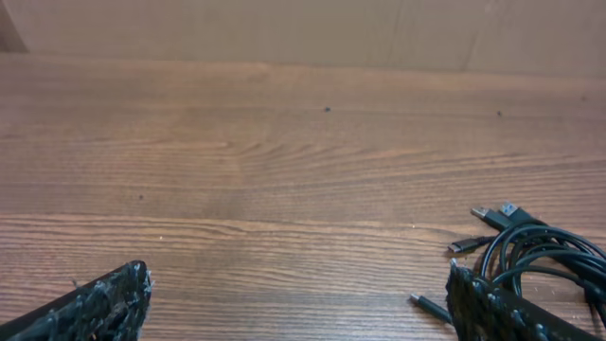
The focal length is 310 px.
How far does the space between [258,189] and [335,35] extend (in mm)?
358

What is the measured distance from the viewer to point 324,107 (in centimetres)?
45.7

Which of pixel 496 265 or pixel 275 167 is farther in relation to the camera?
pixel 275 167

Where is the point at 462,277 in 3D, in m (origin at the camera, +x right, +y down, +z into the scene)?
(0.046, 0.031, 0.088)

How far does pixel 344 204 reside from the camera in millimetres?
315

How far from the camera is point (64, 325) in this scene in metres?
0.061

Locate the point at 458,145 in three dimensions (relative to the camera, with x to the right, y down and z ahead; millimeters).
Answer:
(201, -33, 398)

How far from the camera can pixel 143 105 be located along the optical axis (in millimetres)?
448

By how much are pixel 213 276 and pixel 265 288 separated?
4.5cm

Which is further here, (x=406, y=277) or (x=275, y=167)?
(x=275, y=167)

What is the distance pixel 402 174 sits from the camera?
351 millimetres

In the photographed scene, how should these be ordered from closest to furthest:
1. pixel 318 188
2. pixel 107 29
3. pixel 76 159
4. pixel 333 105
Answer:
pixel 318 188, pixel 76 159, pixel 333 105, pixel 107 29

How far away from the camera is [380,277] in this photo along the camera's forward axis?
255 mm

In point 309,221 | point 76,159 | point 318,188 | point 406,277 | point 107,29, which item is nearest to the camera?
point 406,277

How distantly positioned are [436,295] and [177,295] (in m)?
0.205

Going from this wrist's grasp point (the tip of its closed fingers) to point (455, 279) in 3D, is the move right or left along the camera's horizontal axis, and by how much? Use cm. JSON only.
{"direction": "right", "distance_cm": 4.7}

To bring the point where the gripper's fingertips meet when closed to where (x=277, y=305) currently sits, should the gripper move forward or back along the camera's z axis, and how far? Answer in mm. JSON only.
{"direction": "forward", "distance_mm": 140}

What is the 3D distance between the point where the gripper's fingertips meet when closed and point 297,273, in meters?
0.168

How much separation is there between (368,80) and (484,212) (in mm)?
313

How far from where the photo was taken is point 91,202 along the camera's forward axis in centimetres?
30.7

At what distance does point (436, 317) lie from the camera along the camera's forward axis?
231 millimetres

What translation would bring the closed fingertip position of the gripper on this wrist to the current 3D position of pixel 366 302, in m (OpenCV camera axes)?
(0.050, 0.069, 0.143)

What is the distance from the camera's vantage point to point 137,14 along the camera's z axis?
0.526 meters

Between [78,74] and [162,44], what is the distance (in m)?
0.148

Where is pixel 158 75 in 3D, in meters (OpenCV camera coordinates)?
(-0.248, -0.163, 0.521)

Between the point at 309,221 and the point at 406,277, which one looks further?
the point at 309,221

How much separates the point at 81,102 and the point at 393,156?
1.473 feet
